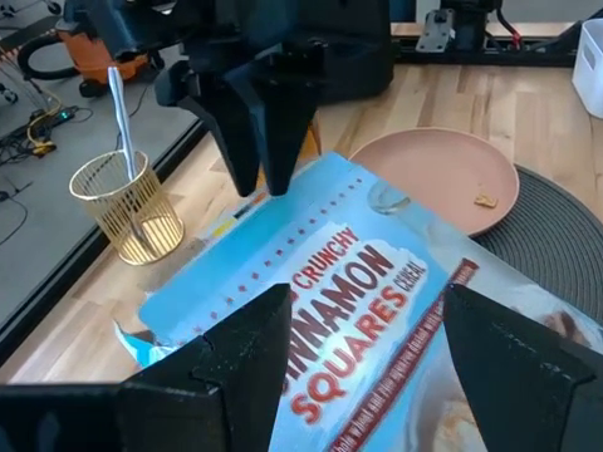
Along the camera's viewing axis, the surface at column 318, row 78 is 0.24 m out.
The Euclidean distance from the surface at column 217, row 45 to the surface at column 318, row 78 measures 0.07 m.
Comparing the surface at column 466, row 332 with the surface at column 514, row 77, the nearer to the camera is the surface at column 466, row 332.
